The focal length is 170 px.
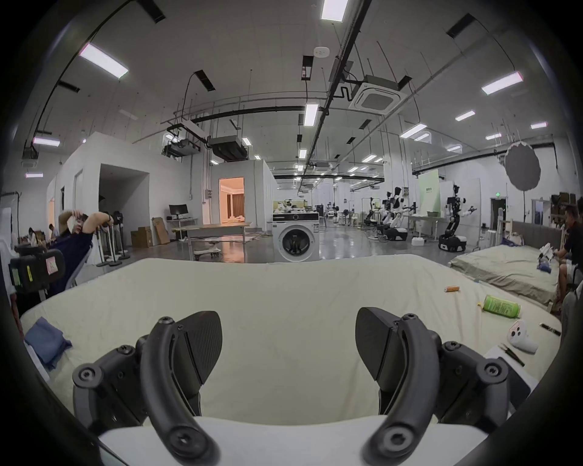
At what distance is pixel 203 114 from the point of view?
5188 mm

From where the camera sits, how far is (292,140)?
816.1 cm

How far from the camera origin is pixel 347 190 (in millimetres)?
7730

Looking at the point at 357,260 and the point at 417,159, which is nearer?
the point at 357,260

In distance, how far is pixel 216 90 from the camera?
13.745ft

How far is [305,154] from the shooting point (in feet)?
24.26

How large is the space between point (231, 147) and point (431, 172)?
258.19 inches

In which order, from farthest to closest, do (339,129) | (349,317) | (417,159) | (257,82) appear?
1. (417,159)
2. (339,129)
3. (257,82)
4. (349,317)

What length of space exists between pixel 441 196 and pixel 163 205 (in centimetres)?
870.5

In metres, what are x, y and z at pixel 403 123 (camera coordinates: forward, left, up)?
(5.551, -4.941, 4.870)

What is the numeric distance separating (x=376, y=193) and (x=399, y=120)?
12.157 feet

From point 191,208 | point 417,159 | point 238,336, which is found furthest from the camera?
point 417,159

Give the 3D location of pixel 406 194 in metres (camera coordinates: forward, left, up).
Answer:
(5.927, -4.666, 1.616)

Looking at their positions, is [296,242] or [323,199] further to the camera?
[323,199]

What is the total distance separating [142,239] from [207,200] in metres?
3.07

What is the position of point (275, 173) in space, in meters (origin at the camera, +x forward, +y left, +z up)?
(8.475, 0.842, 3.074)

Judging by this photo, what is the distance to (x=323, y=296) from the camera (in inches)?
22.71

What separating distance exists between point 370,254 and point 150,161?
6639 mm

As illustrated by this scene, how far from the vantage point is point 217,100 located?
178.65 inches

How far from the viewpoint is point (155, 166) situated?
13.795ft

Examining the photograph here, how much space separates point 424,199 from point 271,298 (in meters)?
5.82

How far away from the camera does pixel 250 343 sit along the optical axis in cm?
35.3
